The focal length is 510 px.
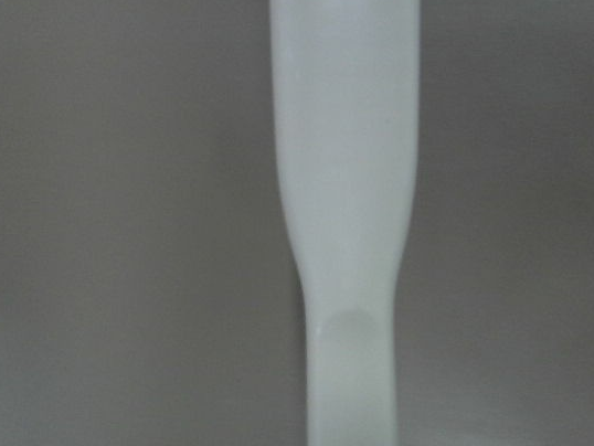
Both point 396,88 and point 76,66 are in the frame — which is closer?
point 396,88

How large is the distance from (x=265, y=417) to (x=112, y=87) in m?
0.242

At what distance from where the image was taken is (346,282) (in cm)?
11.8

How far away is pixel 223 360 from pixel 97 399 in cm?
10.5

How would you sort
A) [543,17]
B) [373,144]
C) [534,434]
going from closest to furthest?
[373,144]
[543,17]
[534,434]

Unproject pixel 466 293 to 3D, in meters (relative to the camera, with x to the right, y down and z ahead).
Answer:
(0.100, 0.041, 0.300)

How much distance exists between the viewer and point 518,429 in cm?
30.1

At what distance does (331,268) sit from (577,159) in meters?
0.220

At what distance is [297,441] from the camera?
13.27 inches

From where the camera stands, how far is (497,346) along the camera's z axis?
299 millimetres

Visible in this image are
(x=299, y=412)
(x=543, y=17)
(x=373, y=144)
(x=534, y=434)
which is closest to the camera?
(x=373, y=144)

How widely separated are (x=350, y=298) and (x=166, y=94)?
0.256 metres

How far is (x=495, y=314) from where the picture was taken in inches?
11.72

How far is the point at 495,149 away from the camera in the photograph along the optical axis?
287 millimetres

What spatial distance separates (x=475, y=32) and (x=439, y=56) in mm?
23

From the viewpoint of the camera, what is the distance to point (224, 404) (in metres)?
0.348

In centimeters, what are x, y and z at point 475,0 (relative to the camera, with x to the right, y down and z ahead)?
(9.9, -12.4, 28.0)

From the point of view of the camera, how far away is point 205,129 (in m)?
0.328

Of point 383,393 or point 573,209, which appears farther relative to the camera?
point 573,209

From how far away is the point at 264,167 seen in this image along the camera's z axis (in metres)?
0.321

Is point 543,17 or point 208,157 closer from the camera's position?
point 543,17

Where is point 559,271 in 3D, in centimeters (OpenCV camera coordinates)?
(14.8, 2.7, 28.6)

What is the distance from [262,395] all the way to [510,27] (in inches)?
10.64
